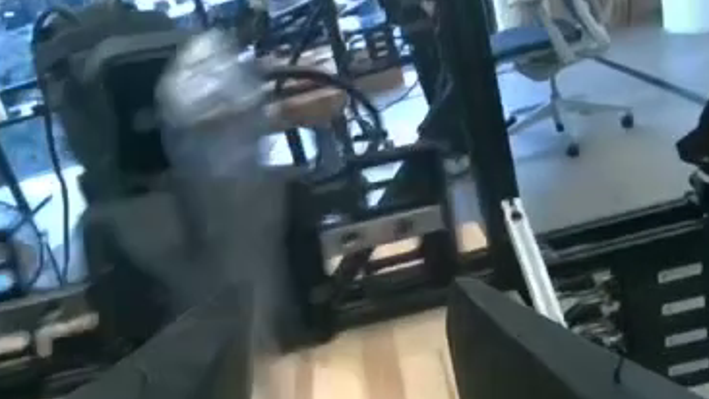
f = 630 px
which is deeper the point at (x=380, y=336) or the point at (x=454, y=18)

point at (x=380, y=336)

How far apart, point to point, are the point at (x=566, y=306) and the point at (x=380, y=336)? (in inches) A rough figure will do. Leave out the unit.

9

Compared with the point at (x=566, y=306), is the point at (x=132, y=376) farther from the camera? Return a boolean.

False

